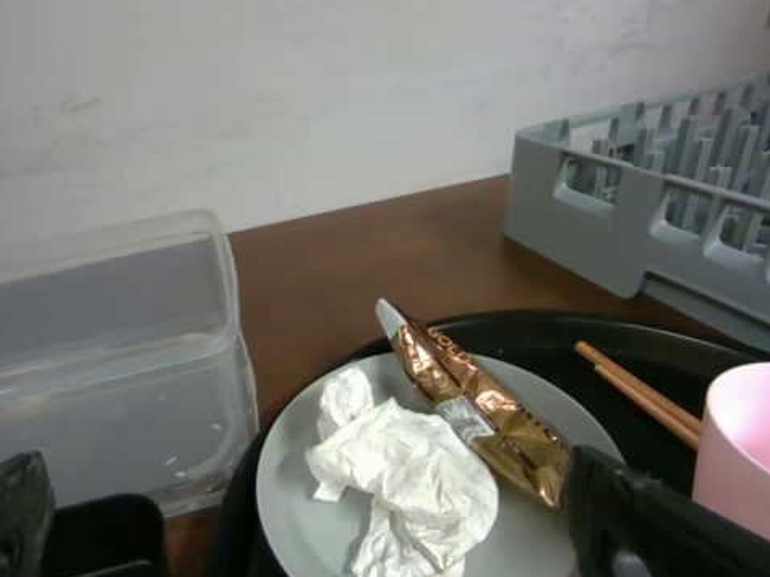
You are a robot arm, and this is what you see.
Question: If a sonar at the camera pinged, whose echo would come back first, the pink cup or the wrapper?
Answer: the pink cup

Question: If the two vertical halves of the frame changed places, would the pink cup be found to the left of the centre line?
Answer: yes

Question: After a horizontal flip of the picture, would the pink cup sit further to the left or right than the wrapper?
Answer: left

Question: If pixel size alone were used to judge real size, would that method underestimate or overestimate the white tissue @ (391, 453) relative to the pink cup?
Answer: underestimate

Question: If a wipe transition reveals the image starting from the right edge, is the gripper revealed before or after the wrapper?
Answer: after

